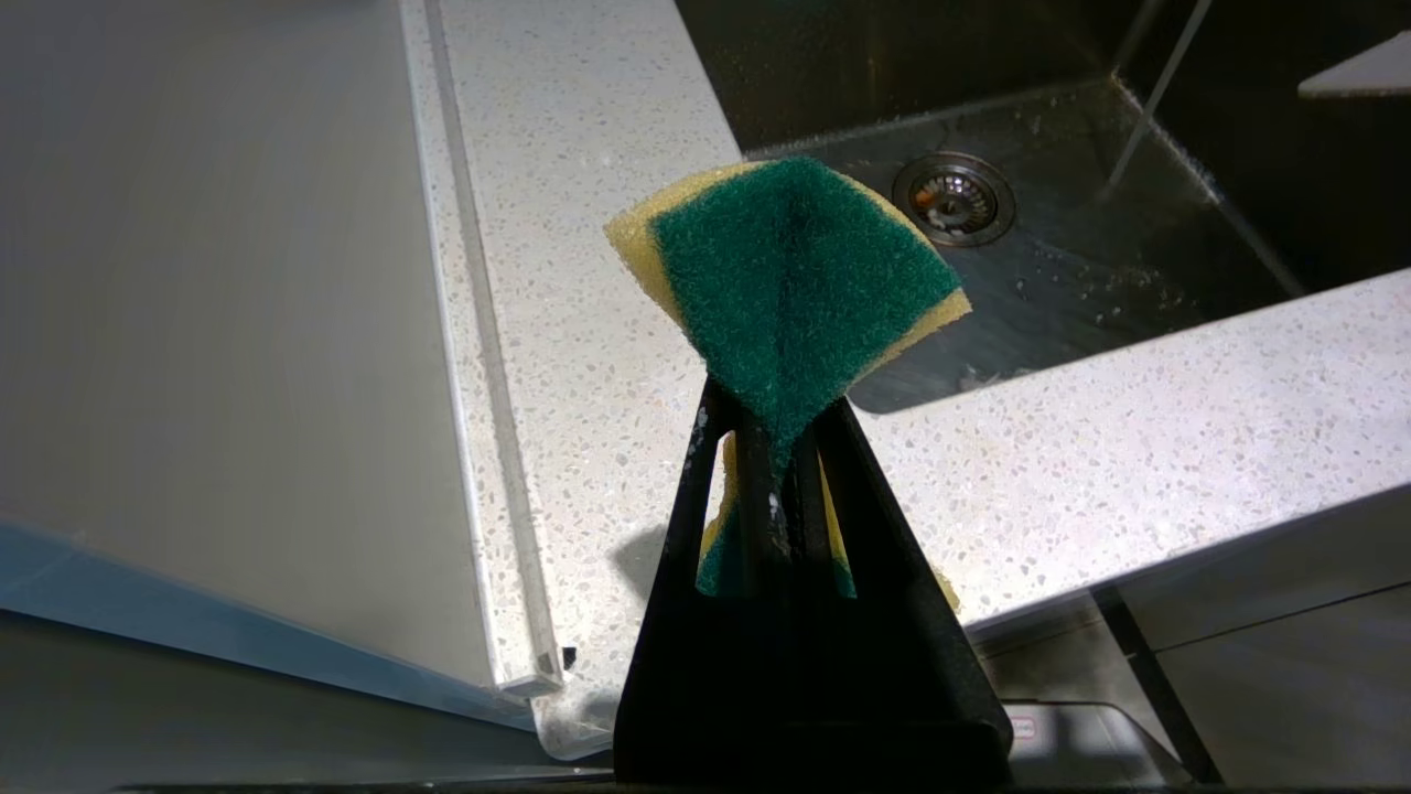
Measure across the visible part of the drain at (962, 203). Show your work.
True size ≈ 11.2 cm
Edge pixels: (919, 159), (995, 237)
Size in pixels = √((995 - 919)² + (237 - 159)²) = 109 px
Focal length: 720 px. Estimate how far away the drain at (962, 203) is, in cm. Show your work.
Distance from the camera = focal length · true size / size in pixels = 720 · 11.2 / 109 = 74.0 cm
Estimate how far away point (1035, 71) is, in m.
0.728
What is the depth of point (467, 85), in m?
0.448
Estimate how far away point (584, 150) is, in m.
0.419
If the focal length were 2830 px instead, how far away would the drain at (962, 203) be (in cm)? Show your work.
Distance from the camera = focal length · true size / size in pixels = 2830 · 11.2 / 109 = 290.8 cm
